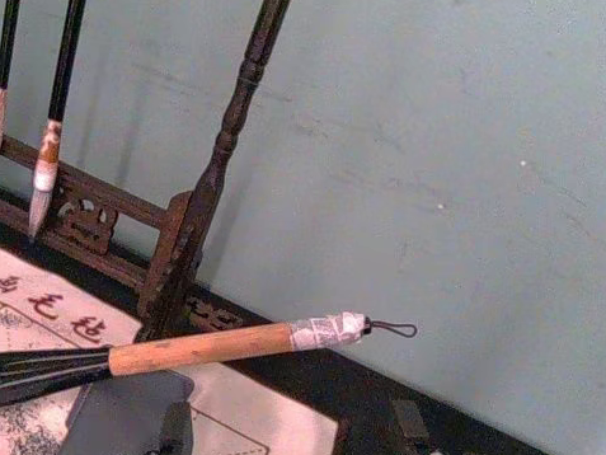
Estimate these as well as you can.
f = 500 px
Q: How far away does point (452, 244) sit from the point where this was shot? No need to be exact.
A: Looks like 40 centimeters.
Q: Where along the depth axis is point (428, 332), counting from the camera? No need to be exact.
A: I'd say 43 centimeters.
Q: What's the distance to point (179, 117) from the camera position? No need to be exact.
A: Somewhere near 41 centimeters.
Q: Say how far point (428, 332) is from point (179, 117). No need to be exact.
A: The distance is about 28 centimeters.
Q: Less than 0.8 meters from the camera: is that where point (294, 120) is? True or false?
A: True
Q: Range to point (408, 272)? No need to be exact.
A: Estimated at 41 centimeters.
